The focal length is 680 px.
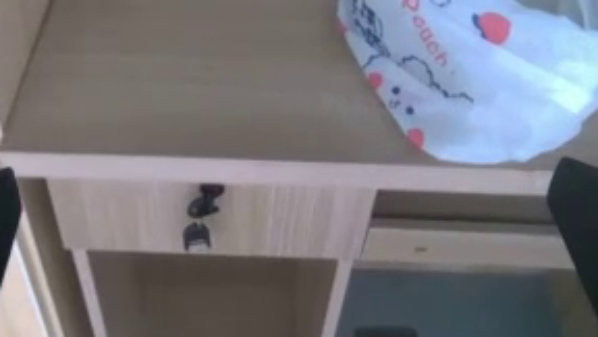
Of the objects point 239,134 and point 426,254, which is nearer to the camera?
point 239,134

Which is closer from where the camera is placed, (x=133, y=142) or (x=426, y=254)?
(x=133, y=142)

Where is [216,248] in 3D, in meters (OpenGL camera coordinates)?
(-0.074, -0.074, -0.606)

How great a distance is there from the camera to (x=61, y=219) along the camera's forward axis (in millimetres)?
572

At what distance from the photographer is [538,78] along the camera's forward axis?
0.505 m

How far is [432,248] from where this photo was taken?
2.068 ft

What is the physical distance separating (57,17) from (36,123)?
0.142 metres

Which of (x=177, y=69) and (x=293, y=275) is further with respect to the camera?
(x=293, y=275)

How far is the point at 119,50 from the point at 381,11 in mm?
227

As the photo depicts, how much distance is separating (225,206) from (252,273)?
0.522 meters

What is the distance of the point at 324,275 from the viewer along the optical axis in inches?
28.90

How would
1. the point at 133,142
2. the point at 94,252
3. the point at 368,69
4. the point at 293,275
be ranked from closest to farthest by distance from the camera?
the point at 133,142
the point at 368,69
the point at 94,252
the point at 293,275

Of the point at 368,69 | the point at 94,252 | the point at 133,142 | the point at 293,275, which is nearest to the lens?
the point at 133,142

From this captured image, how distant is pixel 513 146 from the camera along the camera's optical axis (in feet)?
1.729

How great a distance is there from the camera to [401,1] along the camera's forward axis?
0.548 metres

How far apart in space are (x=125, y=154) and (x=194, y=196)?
0.234 ft

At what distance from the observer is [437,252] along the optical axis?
638 mm

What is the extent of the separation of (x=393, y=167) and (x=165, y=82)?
20.3 cm

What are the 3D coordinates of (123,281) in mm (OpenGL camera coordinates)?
(-218, -142, -818)

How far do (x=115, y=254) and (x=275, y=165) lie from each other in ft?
1.070

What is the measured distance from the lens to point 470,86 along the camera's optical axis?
52.5 centimetres

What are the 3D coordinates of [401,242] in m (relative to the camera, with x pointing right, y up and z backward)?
(0.091, -0.068, -0.623)

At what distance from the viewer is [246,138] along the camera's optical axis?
1.775 feet
